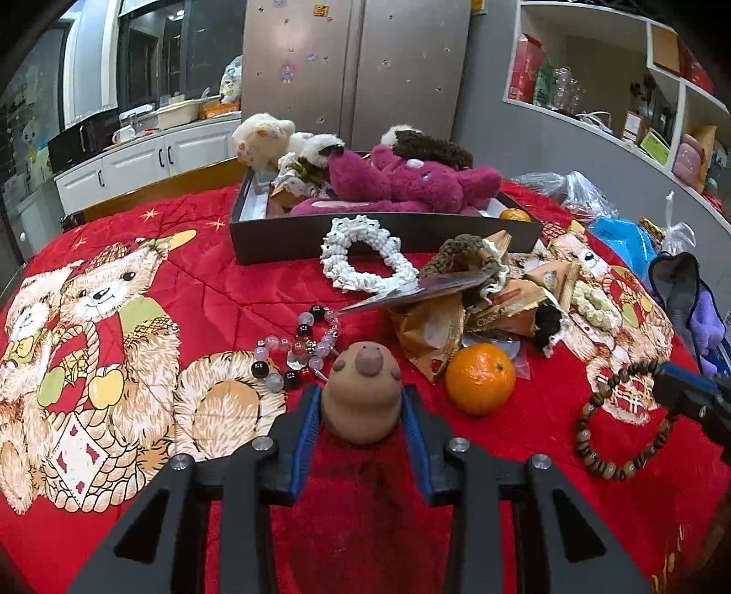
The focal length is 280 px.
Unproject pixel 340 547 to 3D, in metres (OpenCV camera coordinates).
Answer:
(-0.008, 0.097, 0.088)

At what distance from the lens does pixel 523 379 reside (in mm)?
157

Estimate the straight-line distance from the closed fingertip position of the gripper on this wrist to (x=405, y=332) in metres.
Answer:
0.036

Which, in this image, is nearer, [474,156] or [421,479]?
[421,479]

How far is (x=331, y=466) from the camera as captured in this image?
0.378 ft

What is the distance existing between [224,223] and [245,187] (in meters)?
0.044

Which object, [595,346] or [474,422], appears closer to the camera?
[474,422]

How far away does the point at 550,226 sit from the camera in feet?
1.089

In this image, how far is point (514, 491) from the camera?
0.204 feet

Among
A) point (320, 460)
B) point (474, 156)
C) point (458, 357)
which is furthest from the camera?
point (474, 156)

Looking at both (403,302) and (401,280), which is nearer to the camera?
(403,302)

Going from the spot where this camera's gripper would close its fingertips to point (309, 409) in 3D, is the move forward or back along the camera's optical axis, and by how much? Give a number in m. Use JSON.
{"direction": "back", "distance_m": 0.031}

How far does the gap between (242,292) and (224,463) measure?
0.140m

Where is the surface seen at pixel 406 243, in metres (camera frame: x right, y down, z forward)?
(0.040, -0.062, 0.233)

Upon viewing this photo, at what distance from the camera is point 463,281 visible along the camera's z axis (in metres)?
0.138

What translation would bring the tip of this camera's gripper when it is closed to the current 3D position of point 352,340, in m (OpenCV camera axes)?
(-0.004, -0.019, 0.038)

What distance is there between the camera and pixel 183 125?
1009 mm

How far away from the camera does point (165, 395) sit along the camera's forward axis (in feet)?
0.415

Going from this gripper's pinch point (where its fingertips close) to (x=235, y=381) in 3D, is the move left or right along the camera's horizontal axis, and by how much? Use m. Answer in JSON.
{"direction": "left", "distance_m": 0.068}

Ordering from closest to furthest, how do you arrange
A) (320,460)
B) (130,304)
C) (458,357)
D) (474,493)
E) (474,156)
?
1. (474,493)
2. (320,460)
3. (458,357)
4. (130,304)
5. (474,156)

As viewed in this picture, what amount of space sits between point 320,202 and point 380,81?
1.022m

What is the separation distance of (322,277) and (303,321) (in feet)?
0.159

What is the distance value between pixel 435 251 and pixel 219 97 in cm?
169.2

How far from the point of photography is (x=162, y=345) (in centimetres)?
14.9

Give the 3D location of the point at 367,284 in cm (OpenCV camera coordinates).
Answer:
(0.5, -2.1, 19.1)

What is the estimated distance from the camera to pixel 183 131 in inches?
39.86

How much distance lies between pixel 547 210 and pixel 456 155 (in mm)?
286
